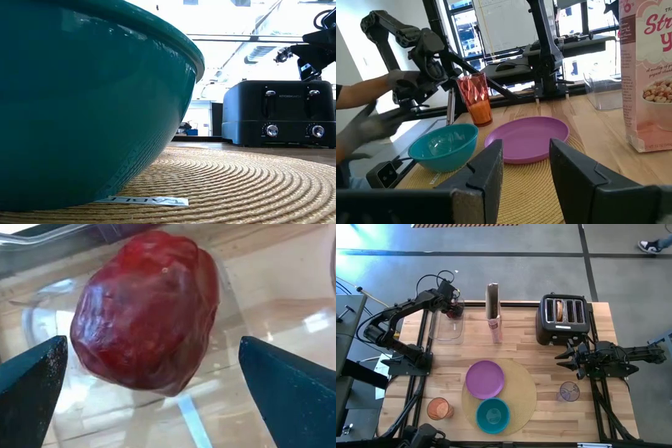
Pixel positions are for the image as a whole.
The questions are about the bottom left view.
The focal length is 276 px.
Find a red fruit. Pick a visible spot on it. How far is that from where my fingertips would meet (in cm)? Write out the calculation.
Where the fingertips would meet: pixel (157, 348), depth ≈ 11.0 cm
Red fruit: pixel (148, 311), depth ≈ 11.6 cm
Forward = object depth - fingertip depth = 11.6 - 11.0 = 0.6 cm
Right of the fingertips ≈ -0.4 cm
Down from the fingertips ≈ -1.4 cm
Total distance = √(forward² + right² + down²) = √(0.6² + (-0.4)² + (-1.4)²) = 1.6 cm
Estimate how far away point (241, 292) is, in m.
0.189
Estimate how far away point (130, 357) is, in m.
0.114
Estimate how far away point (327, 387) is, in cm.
6.6
